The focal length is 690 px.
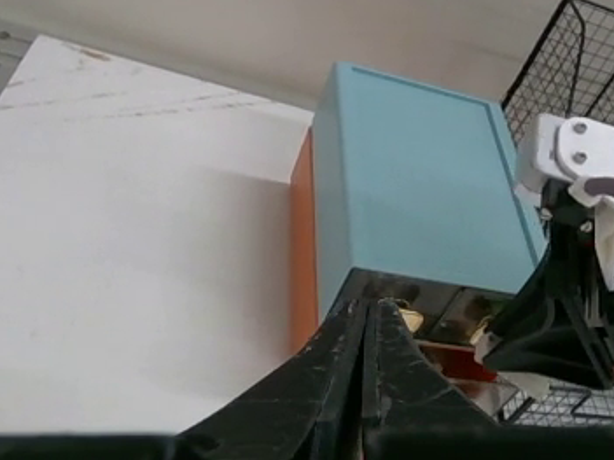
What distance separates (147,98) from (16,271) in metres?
0.245

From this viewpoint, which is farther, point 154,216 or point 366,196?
point 154,216

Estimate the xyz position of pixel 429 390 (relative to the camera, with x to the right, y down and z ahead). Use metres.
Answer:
(0.016, 0.022, 0.090)

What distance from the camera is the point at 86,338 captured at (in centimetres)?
51.4

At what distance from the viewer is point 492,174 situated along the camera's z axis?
544 mm

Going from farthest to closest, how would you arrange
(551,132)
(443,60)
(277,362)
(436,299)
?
1. (443,60)
2. (277,362)
3. (436,299)
4. (551,132)

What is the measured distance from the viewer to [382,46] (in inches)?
29.04

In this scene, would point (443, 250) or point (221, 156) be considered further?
point (221, 156)

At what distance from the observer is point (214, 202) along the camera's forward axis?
642 mm

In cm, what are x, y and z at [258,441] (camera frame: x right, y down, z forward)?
(-0.5, 2.3, 7.5)

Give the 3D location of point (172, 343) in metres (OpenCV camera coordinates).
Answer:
(-0.100, 0.086, 0.530)

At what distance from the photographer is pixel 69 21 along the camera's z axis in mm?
745

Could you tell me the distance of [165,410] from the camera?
49.2 cm

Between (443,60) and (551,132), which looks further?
(443,60)

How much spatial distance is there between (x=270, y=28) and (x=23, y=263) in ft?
1.149

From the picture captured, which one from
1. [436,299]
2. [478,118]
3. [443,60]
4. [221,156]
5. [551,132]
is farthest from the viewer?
[443,60]

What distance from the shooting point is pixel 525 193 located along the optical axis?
30.5cm

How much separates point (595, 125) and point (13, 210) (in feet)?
1.491

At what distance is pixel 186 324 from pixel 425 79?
39.6 centimetres

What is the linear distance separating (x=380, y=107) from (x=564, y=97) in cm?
28.8

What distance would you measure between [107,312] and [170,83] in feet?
0.979

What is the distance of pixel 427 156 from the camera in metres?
0.535

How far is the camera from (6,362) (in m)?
0.486
